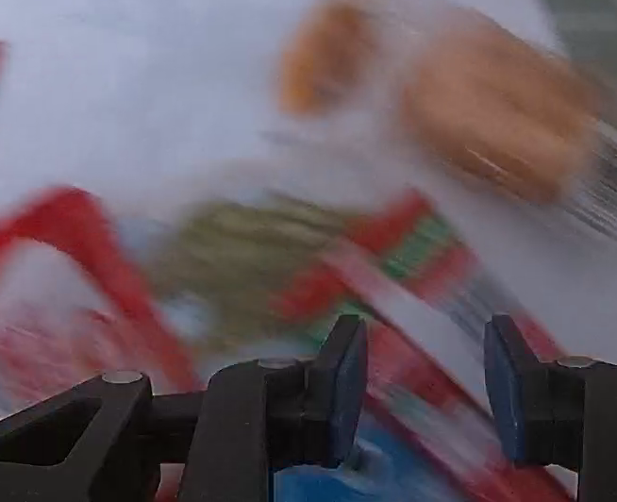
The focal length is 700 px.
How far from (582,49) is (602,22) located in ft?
0.079

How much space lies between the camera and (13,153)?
0.677 feet

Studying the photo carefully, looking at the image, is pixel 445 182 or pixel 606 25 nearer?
pixel 445 182

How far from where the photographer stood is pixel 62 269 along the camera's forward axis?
0.596ft

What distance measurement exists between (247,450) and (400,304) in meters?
0.121

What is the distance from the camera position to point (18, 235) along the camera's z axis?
0.594 ft

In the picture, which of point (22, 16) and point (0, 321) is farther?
point (22, 16)

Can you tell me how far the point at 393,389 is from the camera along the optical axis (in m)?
0.188

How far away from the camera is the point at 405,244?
20.5cm

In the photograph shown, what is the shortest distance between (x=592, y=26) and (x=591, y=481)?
0.850 ft

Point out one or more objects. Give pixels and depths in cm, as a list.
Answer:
- red-and-white snack packet [420,285]: 20.1 cm
- round golden pastry [500,115]: 21.6 cm

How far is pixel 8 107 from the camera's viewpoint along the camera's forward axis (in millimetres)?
212

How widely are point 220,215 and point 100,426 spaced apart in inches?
4.92

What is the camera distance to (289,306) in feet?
0.628

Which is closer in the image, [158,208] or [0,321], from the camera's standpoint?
[0,321]

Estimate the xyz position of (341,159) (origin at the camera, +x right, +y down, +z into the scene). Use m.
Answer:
(0.011, -0.030, 0.229)

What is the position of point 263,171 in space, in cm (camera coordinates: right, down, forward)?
(-1.4, -2.5, 22.2)

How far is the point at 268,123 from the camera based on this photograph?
0.228m
